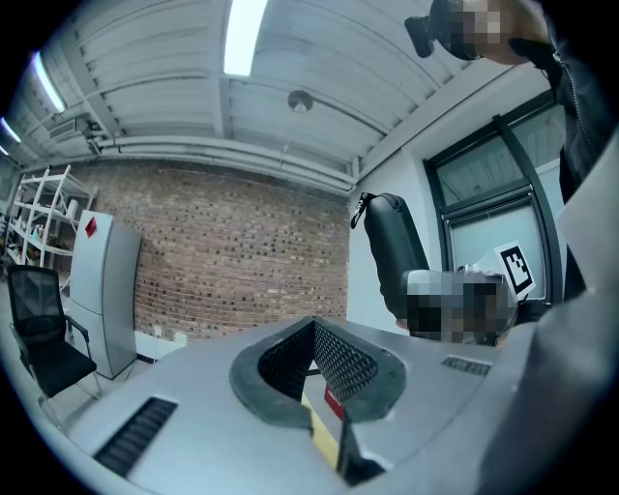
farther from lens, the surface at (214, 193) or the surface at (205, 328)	The surface at (214, 193)
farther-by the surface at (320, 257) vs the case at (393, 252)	5.7 feet
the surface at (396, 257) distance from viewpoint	0.5 feet
